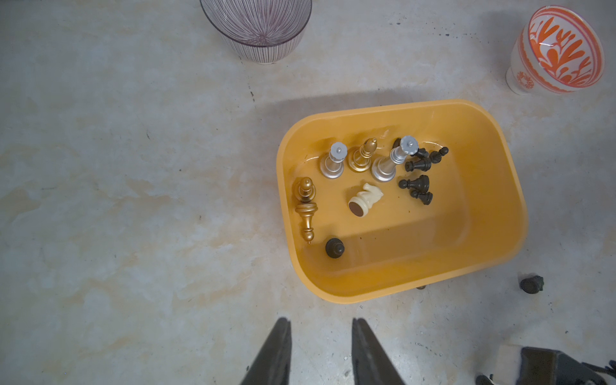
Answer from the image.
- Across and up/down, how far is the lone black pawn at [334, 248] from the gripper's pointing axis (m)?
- Right by 0.023 m, down by 0.061 m.
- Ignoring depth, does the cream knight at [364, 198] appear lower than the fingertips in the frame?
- No.
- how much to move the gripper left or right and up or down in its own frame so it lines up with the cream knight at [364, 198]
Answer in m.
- Right by 0.058 m, down by 0.020 m.
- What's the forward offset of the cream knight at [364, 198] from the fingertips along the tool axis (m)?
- Approx. 0.157 m.
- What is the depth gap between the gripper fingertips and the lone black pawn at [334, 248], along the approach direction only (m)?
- Approx. 0.126 m.
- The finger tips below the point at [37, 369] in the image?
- No.
